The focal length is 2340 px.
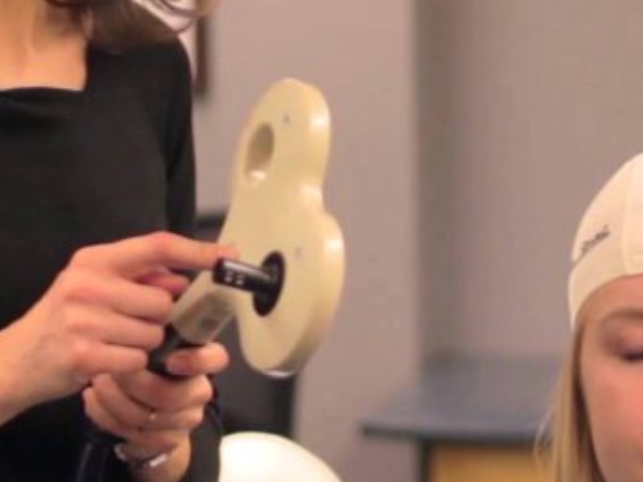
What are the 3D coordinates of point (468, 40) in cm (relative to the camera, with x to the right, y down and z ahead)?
(28, -39, 449)

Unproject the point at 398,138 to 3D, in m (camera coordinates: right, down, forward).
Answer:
(0.14, -0.19, 4.26)

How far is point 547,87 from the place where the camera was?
4465 millimetres

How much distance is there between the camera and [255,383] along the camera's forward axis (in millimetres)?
3391

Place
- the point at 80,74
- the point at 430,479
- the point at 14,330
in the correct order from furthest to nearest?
the point at 430,479 > the point at 80,74 > the point at 14,330

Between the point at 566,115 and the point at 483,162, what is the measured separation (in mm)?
184

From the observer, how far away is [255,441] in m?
2.07

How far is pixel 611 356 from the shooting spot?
4.59 ft

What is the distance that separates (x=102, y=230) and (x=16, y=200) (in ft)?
0.18

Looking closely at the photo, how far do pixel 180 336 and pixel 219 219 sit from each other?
1.98 meters

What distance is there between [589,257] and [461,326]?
3.12 metres

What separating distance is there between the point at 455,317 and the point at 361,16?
654 millimetres

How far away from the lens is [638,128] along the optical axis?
4.45 metres

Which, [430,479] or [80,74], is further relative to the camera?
[430,479]

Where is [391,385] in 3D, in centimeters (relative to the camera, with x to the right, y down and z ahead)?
(13, 27, 434)

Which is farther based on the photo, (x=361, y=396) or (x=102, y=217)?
(x=361, y=396)

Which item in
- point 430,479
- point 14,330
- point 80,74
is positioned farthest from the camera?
point 430,479

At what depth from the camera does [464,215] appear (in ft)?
14.8

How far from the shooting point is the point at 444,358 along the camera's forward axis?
452 centimetres

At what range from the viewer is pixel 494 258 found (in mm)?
4530

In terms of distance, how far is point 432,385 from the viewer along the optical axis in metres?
4.21

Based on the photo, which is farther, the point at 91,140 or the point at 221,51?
the point at 221,51

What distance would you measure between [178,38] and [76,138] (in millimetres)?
175
